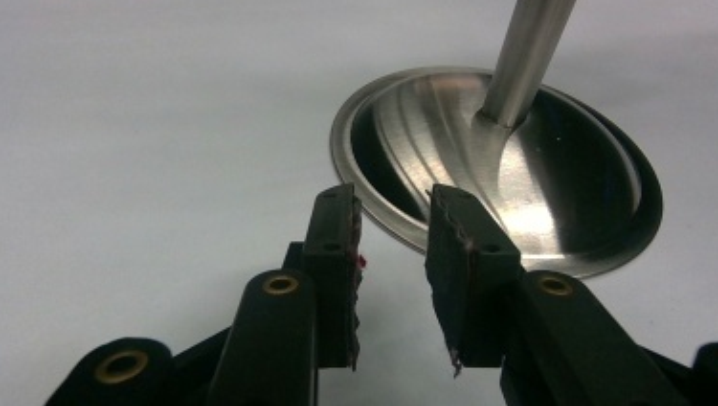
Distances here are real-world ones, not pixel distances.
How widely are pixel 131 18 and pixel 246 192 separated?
0.183m

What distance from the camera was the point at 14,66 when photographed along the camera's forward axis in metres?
0.219

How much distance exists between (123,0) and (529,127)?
27.7 cm

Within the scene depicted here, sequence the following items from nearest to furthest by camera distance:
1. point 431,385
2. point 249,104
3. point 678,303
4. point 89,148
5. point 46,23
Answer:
point 431,385
point 678,303
point 89,148
point 249,104
point 46,23

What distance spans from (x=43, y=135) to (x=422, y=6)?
257 mm

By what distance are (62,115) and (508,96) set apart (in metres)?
0.201

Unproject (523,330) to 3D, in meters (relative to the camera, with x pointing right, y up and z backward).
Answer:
(0.027, -0.021, -0.067)

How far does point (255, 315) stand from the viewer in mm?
64

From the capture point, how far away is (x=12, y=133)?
182 millimetres

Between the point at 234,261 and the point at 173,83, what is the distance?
0.410 feet

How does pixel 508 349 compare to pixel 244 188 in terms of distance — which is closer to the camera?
pixel 508 349

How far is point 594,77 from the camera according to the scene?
0.831 feet

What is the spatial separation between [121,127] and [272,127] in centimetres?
6.9

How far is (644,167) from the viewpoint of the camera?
0.190 m

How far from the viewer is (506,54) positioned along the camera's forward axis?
0.519 ft

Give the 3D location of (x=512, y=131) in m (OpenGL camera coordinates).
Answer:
(0.065, 0.030, -0.176)

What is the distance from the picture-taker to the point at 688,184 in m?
0.188

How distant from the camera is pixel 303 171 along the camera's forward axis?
17.7 cm

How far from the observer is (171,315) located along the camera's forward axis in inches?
5.03

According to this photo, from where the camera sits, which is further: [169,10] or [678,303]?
[169,10]

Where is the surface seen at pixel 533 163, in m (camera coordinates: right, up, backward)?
(0.076, 0.017, -0.182)

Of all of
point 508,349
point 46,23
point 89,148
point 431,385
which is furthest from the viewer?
point 46,23
